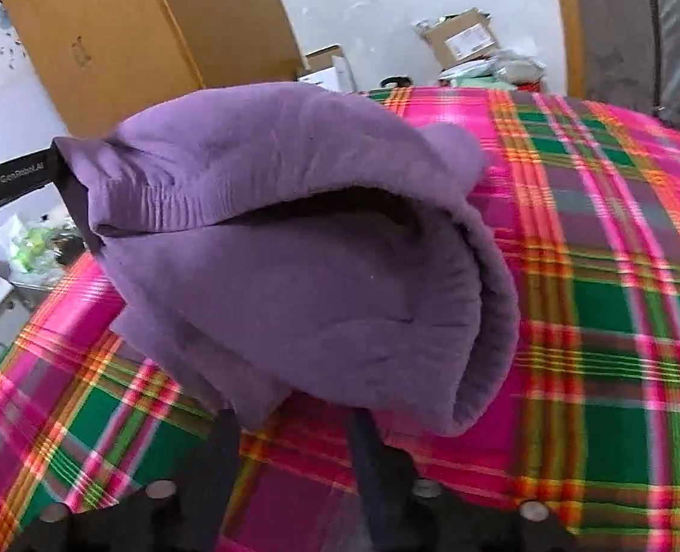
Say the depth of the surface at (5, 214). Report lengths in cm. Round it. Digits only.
96

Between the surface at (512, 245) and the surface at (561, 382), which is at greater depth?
surface at (512, 245)

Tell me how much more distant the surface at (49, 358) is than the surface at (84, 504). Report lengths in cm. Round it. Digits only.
9

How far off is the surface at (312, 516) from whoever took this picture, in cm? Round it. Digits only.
12

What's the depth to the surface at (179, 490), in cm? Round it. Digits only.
7

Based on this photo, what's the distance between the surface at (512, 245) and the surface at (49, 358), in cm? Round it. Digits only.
35

